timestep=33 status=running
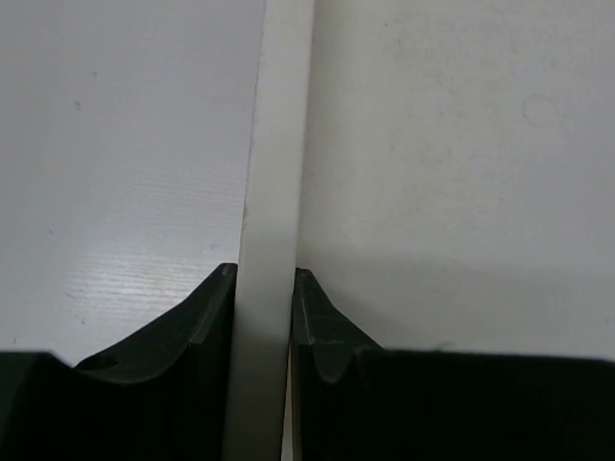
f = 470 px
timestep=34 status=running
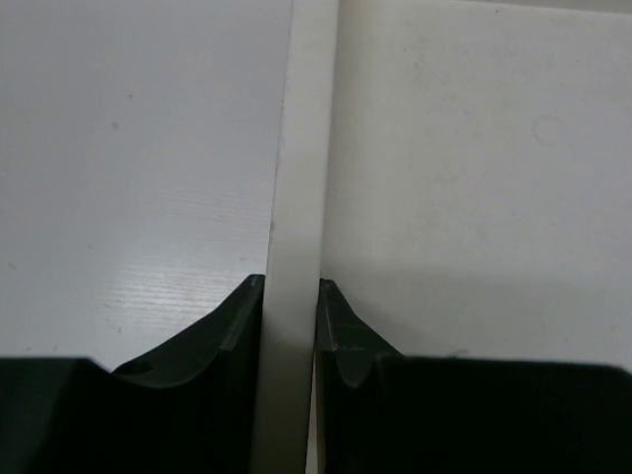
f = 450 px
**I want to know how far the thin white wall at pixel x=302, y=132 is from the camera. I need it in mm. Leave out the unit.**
133

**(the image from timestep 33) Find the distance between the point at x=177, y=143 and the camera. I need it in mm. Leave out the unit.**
405

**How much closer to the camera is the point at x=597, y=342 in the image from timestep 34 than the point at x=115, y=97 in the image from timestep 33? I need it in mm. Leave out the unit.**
246

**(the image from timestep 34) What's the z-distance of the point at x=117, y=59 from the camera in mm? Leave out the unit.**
430

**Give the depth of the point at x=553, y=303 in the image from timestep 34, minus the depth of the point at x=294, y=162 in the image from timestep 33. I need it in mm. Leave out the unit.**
38

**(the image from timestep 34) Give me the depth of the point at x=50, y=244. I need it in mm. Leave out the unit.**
394

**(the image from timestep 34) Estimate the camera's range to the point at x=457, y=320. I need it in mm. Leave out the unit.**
160

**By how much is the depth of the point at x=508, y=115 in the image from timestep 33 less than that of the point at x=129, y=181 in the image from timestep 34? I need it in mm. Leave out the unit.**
240

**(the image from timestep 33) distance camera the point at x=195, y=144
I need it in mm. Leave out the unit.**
406

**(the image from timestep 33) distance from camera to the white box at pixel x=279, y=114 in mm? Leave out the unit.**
127

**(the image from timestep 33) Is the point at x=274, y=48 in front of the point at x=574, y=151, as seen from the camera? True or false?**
true

